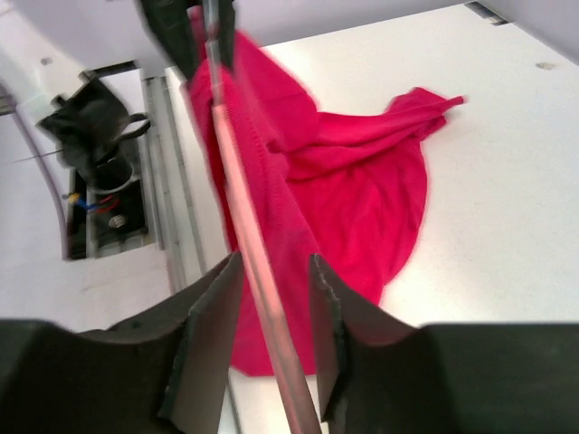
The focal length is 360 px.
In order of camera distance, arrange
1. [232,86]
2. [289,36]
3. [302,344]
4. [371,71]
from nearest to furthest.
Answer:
[232,86], [302,344], [371,71], [289,36]

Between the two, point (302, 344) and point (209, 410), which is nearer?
point (209, 410)

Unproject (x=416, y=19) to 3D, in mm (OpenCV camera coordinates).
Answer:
(271, -434, 750)

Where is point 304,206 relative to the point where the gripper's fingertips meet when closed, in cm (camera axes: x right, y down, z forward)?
(2.5, -3.7, 31.2)

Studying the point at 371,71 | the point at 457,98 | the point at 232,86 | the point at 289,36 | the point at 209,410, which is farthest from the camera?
the point at 289,36

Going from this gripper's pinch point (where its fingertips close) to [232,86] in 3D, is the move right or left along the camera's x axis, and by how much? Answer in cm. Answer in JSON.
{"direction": "left", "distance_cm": 2.3}

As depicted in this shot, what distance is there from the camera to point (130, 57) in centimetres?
68.0

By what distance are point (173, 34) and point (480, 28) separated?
2.477 feet

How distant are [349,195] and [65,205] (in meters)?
0.394

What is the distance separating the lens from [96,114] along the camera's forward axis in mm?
391

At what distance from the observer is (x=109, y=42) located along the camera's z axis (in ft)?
2.125

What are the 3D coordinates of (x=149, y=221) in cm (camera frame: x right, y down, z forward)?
(-18.4, -0.2, 46.4)

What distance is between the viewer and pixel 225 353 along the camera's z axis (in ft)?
0.377

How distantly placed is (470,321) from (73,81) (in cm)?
49.7

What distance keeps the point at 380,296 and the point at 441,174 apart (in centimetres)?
21.2

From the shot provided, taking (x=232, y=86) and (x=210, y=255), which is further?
(x=210, y=255)

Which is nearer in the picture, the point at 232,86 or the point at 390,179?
the point at 232,86

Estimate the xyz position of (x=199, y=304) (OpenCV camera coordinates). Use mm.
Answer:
(-23, 21, 89)

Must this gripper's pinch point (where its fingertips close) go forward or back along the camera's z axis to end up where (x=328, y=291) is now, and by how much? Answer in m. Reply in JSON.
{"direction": "back", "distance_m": 0.049}

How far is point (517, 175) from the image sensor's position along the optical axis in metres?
0.477

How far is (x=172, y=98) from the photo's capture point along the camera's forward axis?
633mm

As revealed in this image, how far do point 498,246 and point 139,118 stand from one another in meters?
0.495

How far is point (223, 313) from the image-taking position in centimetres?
10.9

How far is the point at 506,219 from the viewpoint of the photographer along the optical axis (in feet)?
1.436

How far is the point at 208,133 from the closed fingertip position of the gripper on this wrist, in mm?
79

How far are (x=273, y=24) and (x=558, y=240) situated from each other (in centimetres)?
63.0

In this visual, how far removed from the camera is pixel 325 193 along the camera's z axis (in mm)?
474
